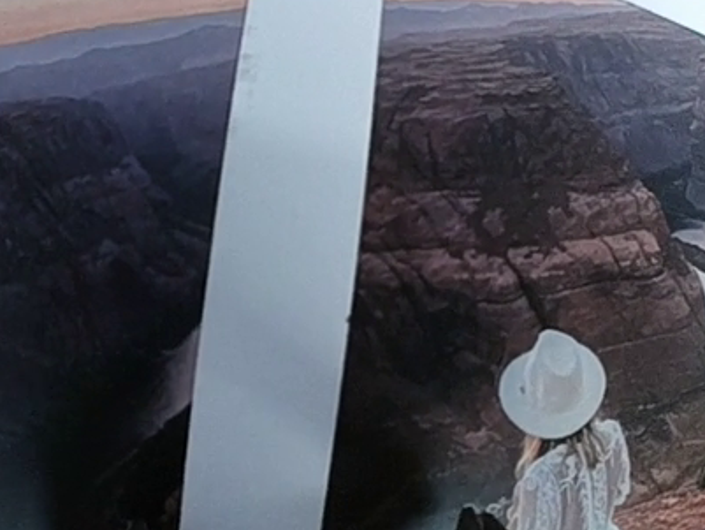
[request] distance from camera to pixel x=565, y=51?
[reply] approx. 4.7 inches
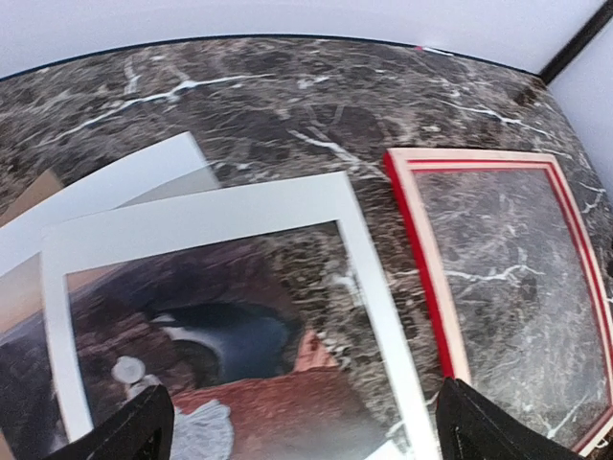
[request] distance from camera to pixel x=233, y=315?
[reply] approx. 9.9 inches
